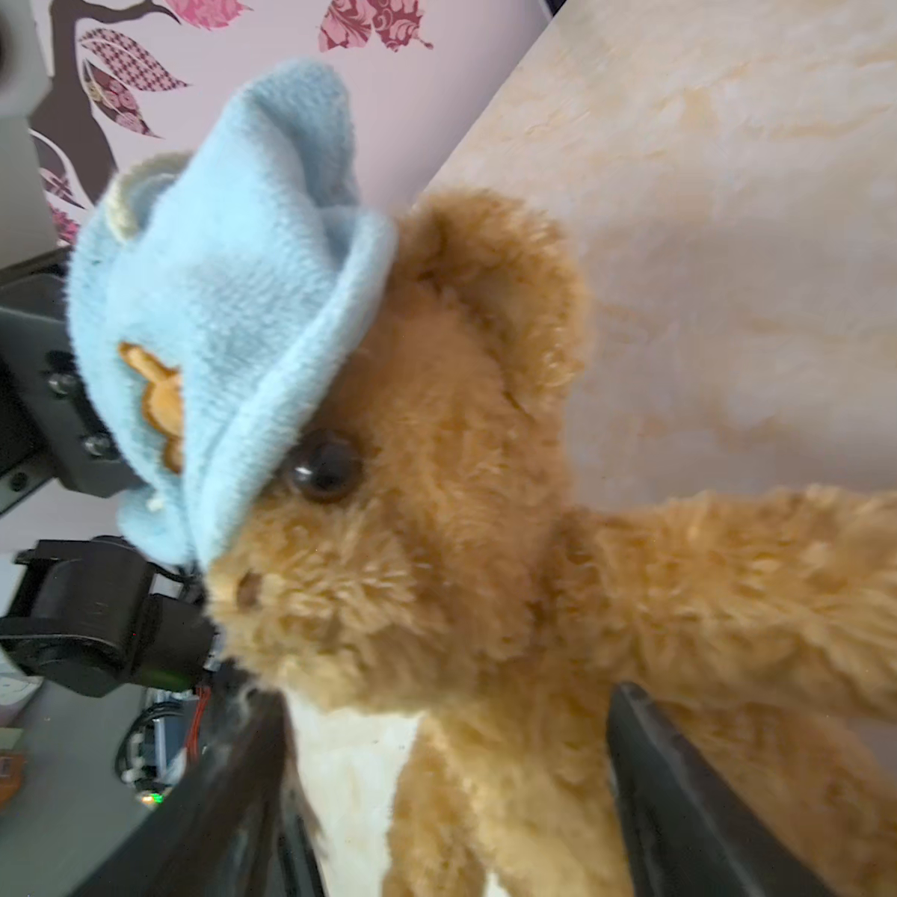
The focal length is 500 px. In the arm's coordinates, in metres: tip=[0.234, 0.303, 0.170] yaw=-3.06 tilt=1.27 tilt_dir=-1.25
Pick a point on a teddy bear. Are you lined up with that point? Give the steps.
Teddy bear: pixel (417, 581)
Going straight down, the gripper lands at: (540, 749)
Offset right in the picture ≈ 0.001 m
Offset up in the picture ≈ 0.021 m
Picture right, in the arm's axes = (cos(yaw), sin(yaw)) = (cos(-3.06), sin(-3.06)) = (-0.997, -0.082)
Picture up, in the arm's axes = (-sin(yaw), cos(yaw)) = (0.082, -0.997)
Move = offset right · picture right + offset up · picture up = 0.001 · (-0.997, -0.082) + 0.021 · (0.082, -0.997) = (0.001, -0.021) m
Target = tip + move = (0.234, 0.303) + (0.001, -0.021) = (0.235, 0.282) m
Distance to move = √(0.001² + (-0.021)²) = 0.021 m
Lined up (within 0.02 m)? 0.021 ≥ 0.02, so no
